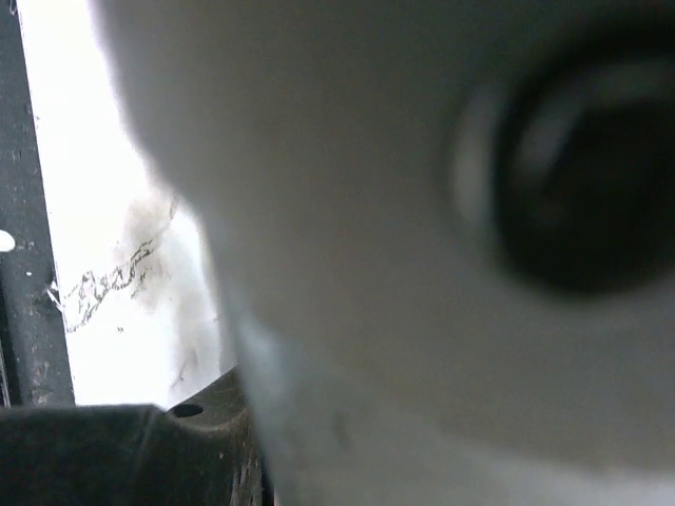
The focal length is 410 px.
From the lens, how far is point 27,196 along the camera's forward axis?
0.456 feet

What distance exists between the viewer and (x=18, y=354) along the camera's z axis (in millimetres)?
142

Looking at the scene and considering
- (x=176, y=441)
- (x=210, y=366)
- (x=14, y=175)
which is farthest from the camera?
(x=210, y=366)

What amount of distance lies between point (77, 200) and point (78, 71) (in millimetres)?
44

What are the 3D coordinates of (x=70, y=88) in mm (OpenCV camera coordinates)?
(-92, -57, 140)

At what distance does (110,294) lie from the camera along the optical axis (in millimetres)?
150

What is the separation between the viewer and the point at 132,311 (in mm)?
154

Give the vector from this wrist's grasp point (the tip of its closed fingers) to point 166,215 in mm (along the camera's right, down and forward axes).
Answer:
(-60, -35, 7)

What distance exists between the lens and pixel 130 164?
150mm

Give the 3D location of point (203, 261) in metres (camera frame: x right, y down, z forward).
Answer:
(-0.055, 0.002, 0.164)

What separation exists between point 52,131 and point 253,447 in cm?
13.3

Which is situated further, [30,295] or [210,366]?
[210,366]

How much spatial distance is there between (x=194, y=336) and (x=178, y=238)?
4.0 cm

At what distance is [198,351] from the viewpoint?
0.166 metres

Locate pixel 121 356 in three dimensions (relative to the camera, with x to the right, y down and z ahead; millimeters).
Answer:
(-82, 38, 154)

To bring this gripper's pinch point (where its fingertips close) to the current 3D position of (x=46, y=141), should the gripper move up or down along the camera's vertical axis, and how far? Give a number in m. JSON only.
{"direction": "up", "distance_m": 0.058}

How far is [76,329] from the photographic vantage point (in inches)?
5.78

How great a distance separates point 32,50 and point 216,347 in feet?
0.399

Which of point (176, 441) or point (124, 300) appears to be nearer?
point (176, 441)

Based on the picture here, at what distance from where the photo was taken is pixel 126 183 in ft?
0.491

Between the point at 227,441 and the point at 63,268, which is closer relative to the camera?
the point at 227,441

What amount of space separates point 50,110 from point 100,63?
0.077 ft

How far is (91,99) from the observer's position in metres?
0.143

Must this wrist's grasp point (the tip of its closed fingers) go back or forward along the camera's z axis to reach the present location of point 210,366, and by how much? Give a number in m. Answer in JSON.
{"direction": "forward", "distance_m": 0.019}

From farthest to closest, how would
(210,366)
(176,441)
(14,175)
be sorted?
(210,366)
(14,175)
(176,441)

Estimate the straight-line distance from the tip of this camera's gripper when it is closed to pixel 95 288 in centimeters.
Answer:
8.3

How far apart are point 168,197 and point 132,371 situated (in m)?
0.067
